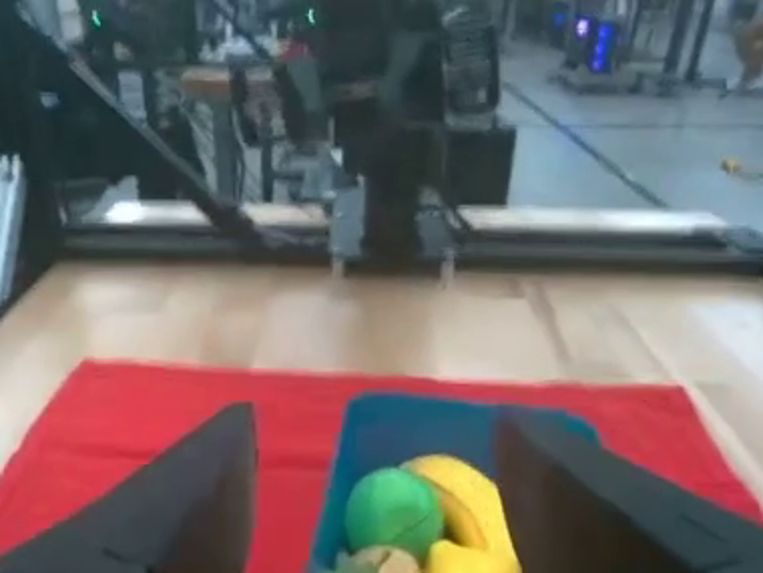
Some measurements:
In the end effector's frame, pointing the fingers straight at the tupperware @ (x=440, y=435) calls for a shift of 6.2 cm to the right and 11.7 cm down.
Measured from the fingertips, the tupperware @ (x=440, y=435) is 25.4 cm away.
